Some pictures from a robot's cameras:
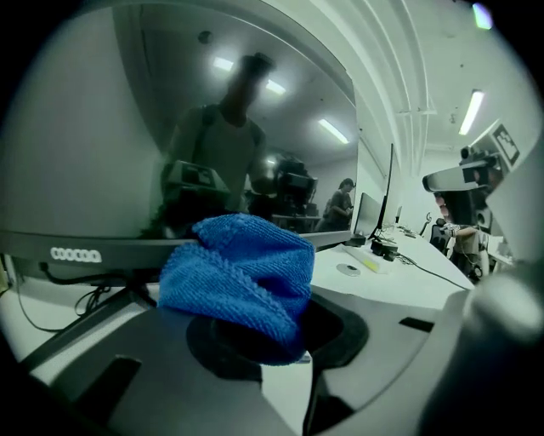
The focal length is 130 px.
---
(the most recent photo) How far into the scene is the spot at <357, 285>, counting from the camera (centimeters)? 23.3 centimetres
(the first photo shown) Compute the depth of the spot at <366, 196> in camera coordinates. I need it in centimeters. 57.1 centimetres
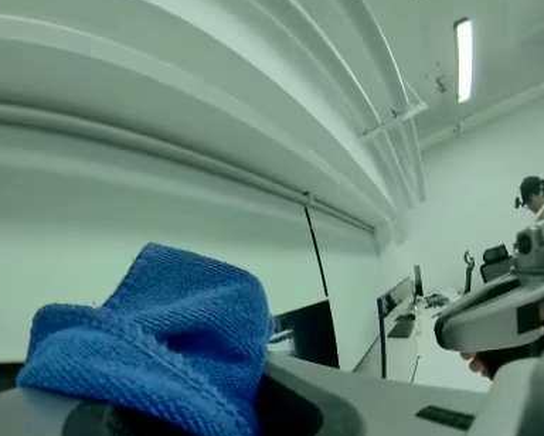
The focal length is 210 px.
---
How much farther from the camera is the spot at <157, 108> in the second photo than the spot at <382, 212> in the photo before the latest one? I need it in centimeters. 9.1 centimetres
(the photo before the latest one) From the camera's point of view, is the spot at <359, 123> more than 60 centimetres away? yes
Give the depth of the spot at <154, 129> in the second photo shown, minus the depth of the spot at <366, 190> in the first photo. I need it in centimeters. -83.9 centimetres
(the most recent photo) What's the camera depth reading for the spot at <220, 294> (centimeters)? 8.1 centimetres
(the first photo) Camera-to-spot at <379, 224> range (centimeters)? 44.1 centimetres
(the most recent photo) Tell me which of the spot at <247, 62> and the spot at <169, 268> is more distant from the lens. the spot at <247, 62>
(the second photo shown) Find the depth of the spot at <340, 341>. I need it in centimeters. 115.2 centimetres
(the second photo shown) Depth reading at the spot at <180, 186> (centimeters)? 65.1 centimetres
